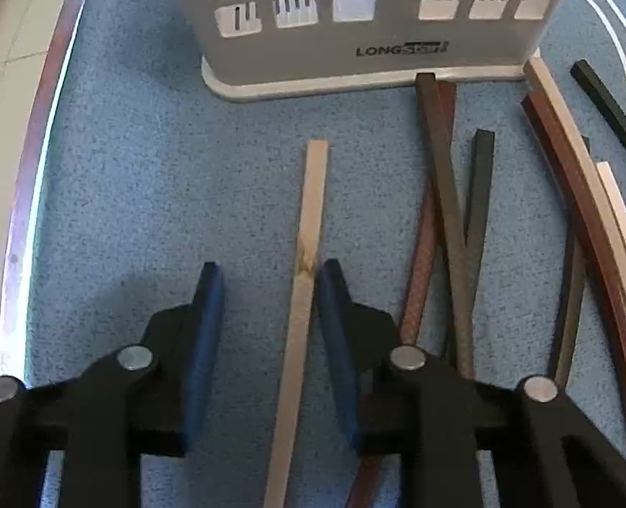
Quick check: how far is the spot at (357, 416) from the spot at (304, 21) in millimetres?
Roughly 154 millimetres.
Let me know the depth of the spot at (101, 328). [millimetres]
Roughly 155 millimetres.
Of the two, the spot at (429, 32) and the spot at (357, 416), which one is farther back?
The spot at (429, 32).
